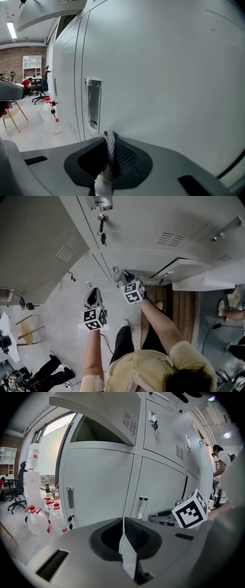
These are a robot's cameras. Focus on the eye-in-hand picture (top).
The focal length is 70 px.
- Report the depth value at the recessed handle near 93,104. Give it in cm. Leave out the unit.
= 11.4
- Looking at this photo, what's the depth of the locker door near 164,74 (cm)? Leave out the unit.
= 5.9
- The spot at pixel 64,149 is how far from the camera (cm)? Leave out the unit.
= 4.5
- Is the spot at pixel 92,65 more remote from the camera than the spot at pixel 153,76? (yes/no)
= Yes.
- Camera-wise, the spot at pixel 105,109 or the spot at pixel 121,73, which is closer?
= spot at pixel 121,73
